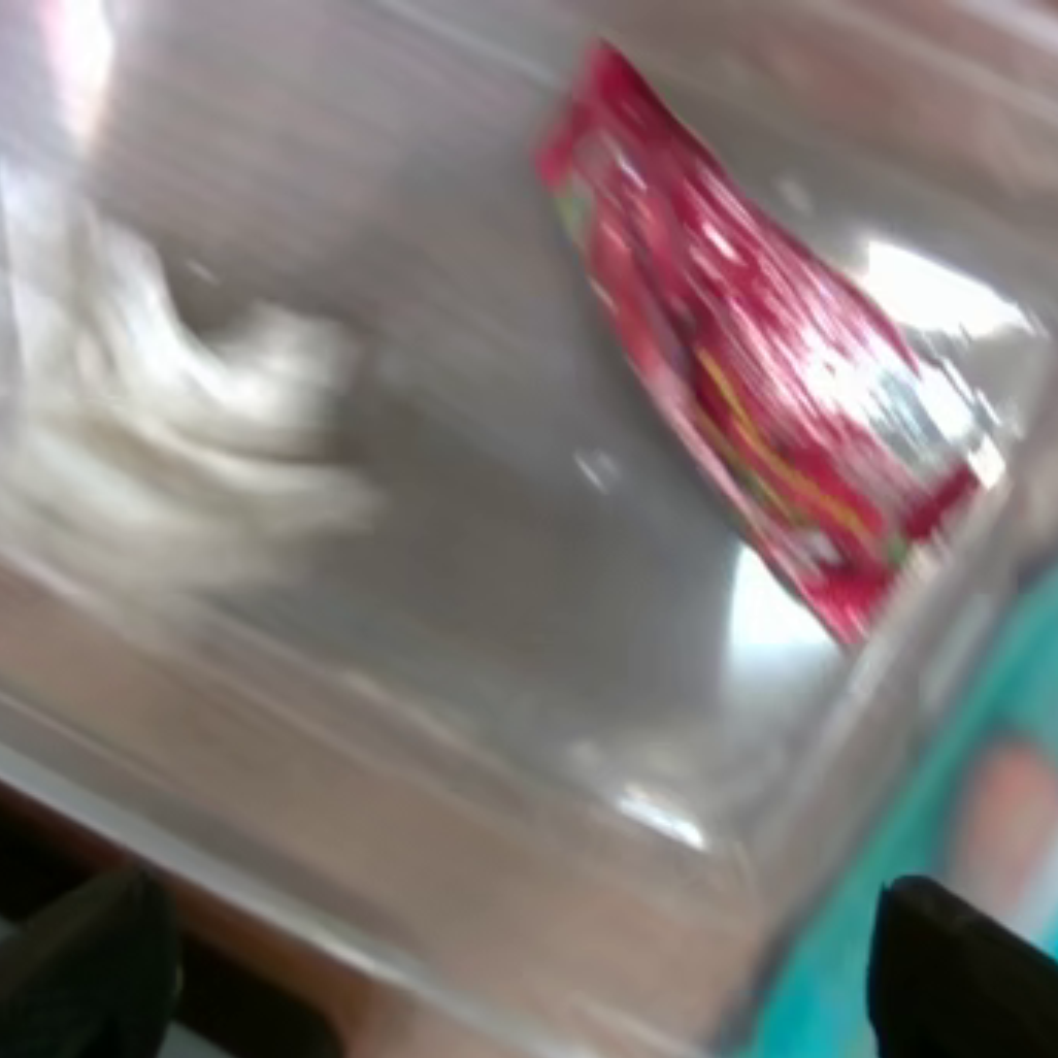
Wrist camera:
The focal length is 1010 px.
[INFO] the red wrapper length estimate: 134 mm
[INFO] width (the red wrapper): 50 mm
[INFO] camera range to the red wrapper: 241 mm
